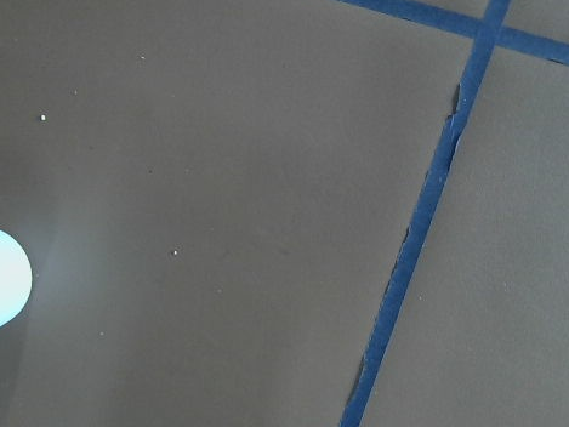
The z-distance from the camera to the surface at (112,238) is 31 cm.
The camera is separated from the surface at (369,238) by 30 cm.
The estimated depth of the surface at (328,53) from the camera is 30 cm.
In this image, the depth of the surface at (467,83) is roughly 29 cm.
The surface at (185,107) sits 31 cm from the camera.
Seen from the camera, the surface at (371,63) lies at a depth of 30 cm.
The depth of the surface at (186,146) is 31 cm.
